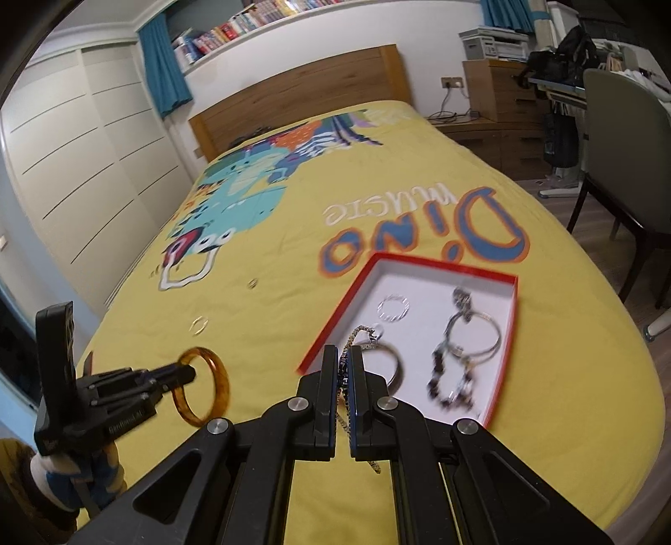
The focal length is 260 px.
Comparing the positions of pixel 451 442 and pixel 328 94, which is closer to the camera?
pixel 451 442

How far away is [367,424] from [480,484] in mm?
40

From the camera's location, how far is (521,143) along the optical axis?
1.155m

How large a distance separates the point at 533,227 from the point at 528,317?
206 mm

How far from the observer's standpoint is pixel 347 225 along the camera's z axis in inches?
19.36

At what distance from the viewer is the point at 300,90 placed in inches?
52.45

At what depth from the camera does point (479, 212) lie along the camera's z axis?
0.410 meters

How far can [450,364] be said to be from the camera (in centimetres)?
25.5

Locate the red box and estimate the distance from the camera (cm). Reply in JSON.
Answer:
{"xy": [501, 365], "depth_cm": 21.4}

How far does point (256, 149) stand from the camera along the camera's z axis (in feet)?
4.228

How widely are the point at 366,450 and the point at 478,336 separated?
0.250 meters

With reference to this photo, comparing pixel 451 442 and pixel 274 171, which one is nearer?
pixel 451 442

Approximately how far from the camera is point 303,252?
18.57 inches

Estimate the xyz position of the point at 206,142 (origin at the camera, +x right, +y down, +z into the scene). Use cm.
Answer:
(-102.2, -108.7, 154.5)

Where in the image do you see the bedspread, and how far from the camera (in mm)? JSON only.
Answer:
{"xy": [294, 260], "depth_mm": 463}

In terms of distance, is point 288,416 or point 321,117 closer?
point 288,416

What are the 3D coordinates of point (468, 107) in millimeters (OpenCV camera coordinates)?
(910, -1277, 1361)

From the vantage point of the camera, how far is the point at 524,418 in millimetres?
182

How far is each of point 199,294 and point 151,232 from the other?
4.326 feet
